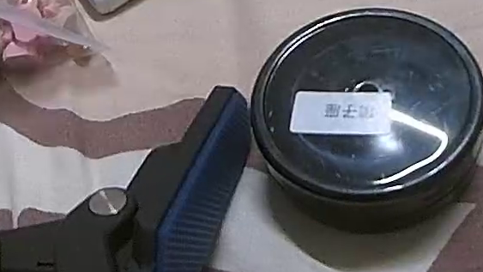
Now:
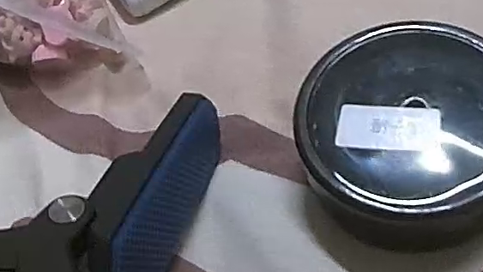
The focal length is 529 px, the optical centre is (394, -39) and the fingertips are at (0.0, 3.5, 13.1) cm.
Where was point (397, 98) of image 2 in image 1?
[350, 83]
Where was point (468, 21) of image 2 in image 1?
[424, 8]
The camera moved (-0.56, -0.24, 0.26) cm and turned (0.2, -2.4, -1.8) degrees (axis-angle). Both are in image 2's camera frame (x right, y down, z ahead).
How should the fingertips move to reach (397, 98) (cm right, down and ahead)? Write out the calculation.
Match in image 1: (350, 83)
Lens distortion: small
Without the rotation = (350, 83) rotated by (-0.2, 2.4, 1.8) degrees = (368, 84)
Parallax in x = 368 - 397 = -29 px
Pixels from centre = 368 - 394 = -26 px
Depth = (focal length * move right - pixels from centre * move ahead) / parallax = (529 * (-0.56) - (-26) * 0.26) / (-29) = (-296.24 - (-6.76)) / (-29) = -289.48 / (-29) = 10.0 cm
Right of the camera = (x - centre x) * depth / focal length = (397 - 394) * 10.0 / 529 = 0.1 cm
Down from the camera = (y - centre y) * depth / focal length = (98 - (-39)) * 10.0 / 529 = 2.6 cm
Offset = (right, down, depth) - fingertips = (0.1, 2.6, 10.0) - (0.0, 3.5, 13.1) = (0.1, -0.9, -3.1) cm
Would the fingertips close on that exact spot? maybe
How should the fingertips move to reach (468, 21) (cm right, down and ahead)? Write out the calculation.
Match in image 1: (424, 8)
Lens distortion: small
Without the rotation = (424, 8) rotated by (-0.2, 2.4, 1.8) degrees = (445, 11)
Parallax in x = 445 - 468 = -23 px
Pixels from centre = 445 - 394 = 51 px
Depth = (focal length * move right - pixels from centre * move ahead) / parallax = (529 * (-0.56) - 51 * 0.26) / (-23) = (-296.24 - 13.26) / (-23) = -309.5 / (-23) = 13.5 cm
Right of the camera = (x - centre x) * depth / focal length = (468 - 394) * 13.5 / 529 = 1.9 cm
Down from the camera = (y - centre y) * depth / focal length = (21 - (-39)) * 13.5 / 529 = 1.5 cm
Offset = (right, down, depth) - fingertips = (1.9, 1.5, 13.5) - (0.0, 3.5, 13.1) = (1.9, -2.0, 0.4) cm
Would the fingertips close on that exact spot? maybe
